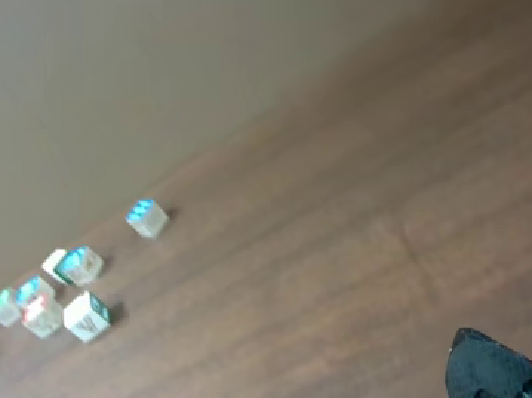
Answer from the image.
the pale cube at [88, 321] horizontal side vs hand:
Left
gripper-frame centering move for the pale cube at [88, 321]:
Left: 12.1cm, down: 23.9cm
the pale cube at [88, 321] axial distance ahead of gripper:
27.7cm
